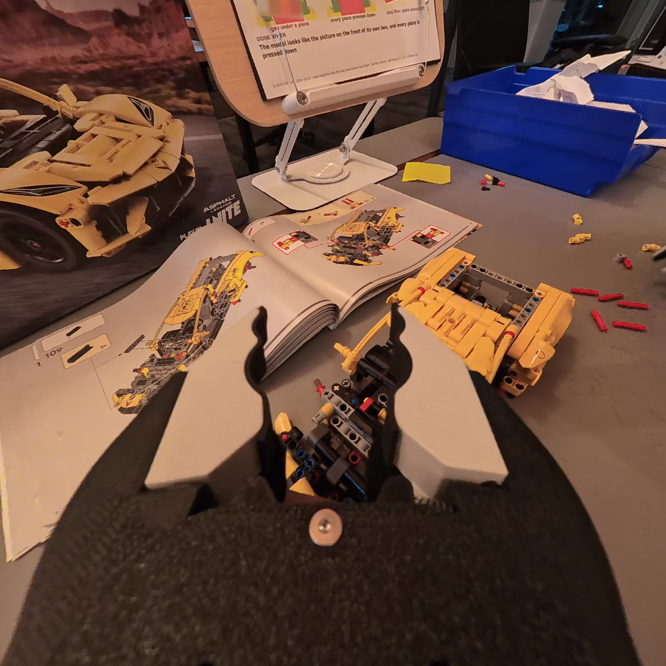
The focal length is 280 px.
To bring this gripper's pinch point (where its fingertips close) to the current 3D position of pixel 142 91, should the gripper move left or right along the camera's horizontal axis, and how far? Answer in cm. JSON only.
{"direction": "left", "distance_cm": 17.7}

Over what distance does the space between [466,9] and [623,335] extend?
1317 millimetres

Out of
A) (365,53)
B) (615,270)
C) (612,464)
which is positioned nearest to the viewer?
(612,464)

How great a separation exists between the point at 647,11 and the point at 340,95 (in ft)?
26.188

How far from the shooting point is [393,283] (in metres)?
0.301

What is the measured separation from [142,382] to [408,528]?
25.9cm

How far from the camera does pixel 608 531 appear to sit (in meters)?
0.163

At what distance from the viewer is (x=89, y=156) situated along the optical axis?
253mm

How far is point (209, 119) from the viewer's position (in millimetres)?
310

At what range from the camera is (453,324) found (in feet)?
0.600

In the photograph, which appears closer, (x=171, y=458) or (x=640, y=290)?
(x=171, y=458)

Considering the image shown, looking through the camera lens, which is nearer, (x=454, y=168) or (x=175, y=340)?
(x=175, y=340)

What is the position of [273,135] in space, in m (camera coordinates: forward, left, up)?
(2.303, 0.493, 1.625)

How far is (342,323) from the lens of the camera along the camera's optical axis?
27.6 centimetres

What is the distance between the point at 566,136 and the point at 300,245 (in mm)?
403

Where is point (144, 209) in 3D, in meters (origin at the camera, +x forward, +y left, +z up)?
(0.303, 0.204, 0.134)

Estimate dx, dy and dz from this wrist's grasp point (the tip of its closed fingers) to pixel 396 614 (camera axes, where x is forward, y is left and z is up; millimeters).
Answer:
(-112, -9, -55)

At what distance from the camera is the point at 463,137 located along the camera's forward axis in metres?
0.493

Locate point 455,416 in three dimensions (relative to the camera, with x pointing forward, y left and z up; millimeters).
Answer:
(75, -33, -23)

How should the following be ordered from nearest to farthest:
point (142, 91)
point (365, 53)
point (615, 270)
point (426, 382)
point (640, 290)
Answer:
point (426, 382), point (142, 91), point (640, 290), point (615, 270), point (365, 53)

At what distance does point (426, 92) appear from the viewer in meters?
3.405

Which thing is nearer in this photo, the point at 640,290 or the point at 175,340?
the point at 175,340

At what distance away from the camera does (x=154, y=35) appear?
25.0 cm

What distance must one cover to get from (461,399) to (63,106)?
362 millimetres

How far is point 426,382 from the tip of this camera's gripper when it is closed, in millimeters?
78

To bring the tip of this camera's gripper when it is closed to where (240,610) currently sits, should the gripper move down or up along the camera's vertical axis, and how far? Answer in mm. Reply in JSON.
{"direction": "down", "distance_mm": 55}

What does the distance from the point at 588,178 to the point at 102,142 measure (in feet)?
1.927
